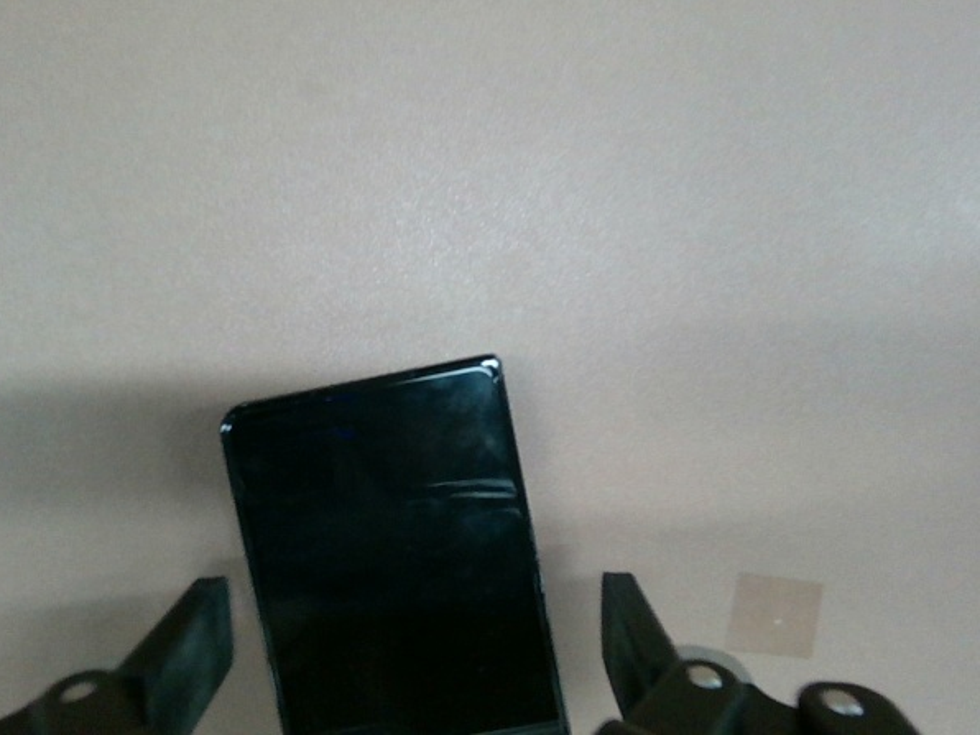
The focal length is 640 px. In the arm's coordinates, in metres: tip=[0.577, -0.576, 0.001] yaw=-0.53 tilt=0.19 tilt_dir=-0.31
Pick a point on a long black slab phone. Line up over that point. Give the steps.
Long black slab phone: pixel (395, 554)
Spot straight below the gripper: (418, 588)
Gap right in the image ≈ -0.006 m
Gap up in the image ≈ 0.014 m
Image right, in the arm's axes = (cos(yaw), sin(yaw)) = (cos(-0.53), sin(-0.53)) = (0.863, -0.506)
Image up, in the arm's axes = (-sin(yaw), cos(yaw)) = (0.506, 0.863)
Move = gap right × image right + gap up × image up = -0.006 × (0.863, -0.506) + 0.014 × (0.506, 0.863) = (0.002, 0.015) m
Target = tip + move = (0.577, -0.576) + (0.002, 0.015) = (0.579, -0.561) m
Distance to move = √(0.002² + 0.015²) = 0.015 m
Lined up already (within 0.02 m)? 0.015 < 0.02, so yes
